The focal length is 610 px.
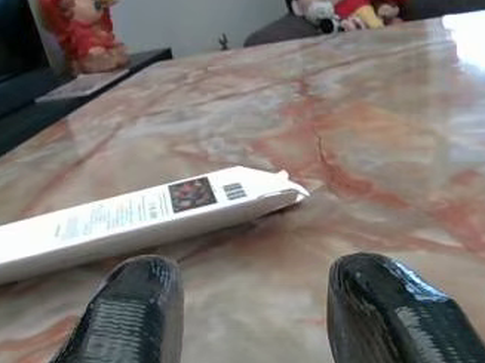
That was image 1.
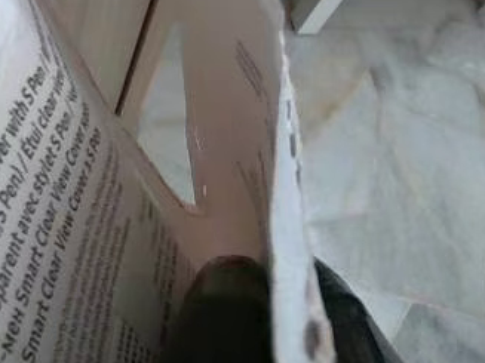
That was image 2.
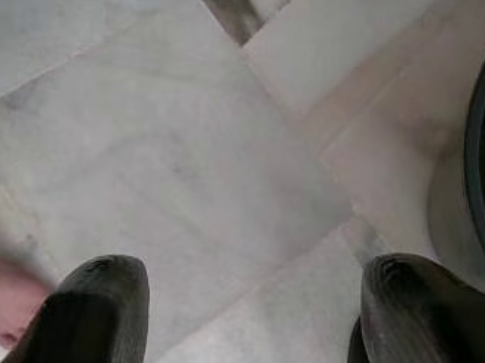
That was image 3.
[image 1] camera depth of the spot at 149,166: 583 mm
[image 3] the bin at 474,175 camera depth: 381 mm
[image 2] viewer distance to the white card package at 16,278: 65 mm
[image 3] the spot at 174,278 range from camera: 675 mm
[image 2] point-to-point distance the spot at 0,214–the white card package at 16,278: 7 mm
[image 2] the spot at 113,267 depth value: 85 mm
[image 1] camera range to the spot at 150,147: 638 mm
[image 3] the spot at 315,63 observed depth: 706 mm
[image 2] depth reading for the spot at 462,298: 912 mm
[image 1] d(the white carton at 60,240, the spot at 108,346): 324 mm
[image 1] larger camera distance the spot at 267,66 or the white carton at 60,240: The spot at 267,66
